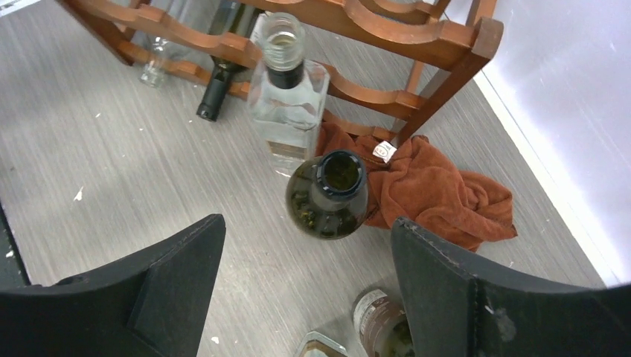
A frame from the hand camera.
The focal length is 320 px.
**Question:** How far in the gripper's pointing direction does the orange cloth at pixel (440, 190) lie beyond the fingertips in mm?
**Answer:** approximately 175 mm

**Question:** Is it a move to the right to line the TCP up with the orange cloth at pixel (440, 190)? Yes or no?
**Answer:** yes

